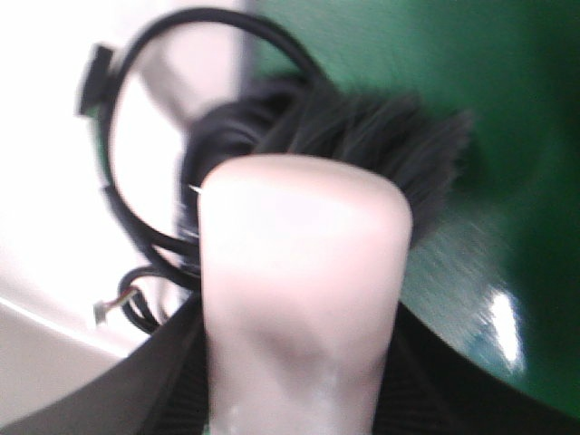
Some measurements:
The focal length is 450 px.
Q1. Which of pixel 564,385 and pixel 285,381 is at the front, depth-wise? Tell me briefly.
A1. Pixel 285,381, I think.

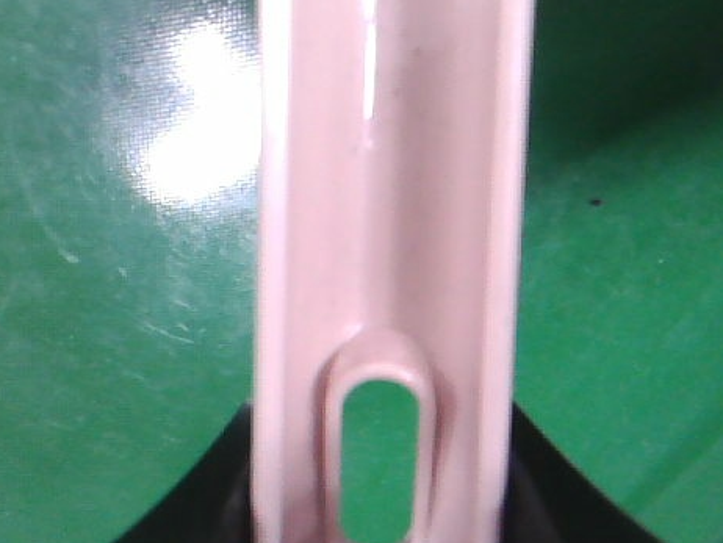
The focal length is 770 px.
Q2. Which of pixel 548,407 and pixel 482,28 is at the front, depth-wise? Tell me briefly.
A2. Pixel 482,28, I think.

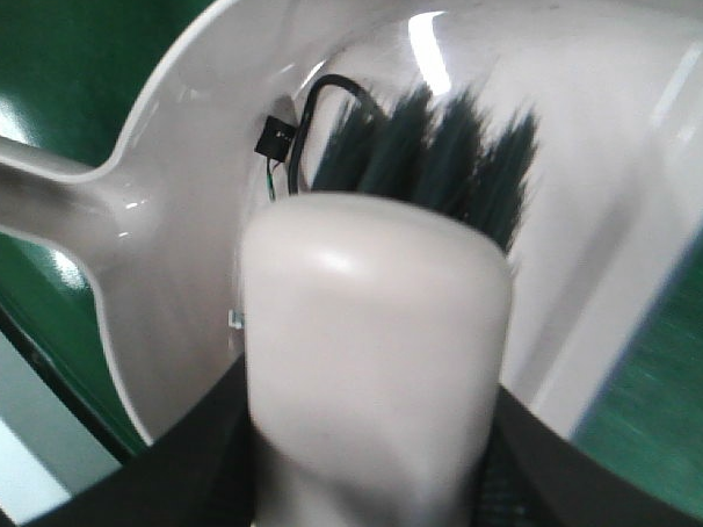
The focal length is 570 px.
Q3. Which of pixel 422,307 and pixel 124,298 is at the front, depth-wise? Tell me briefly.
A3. Pixel 422,307, I think.

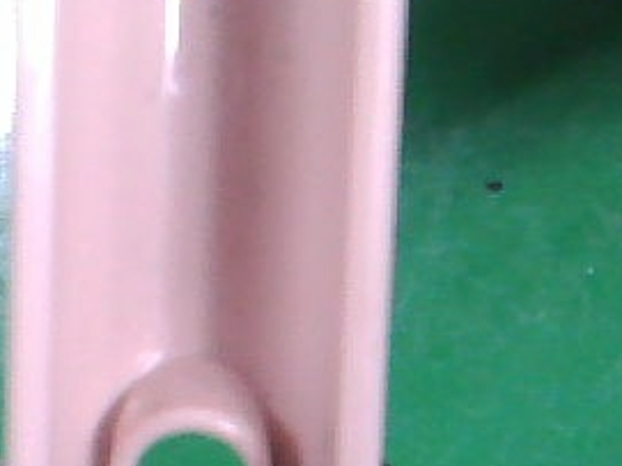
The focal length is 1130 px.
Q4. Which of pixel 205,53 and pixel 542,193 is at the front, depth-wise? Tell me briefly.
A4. Pixel 205,53, I think.

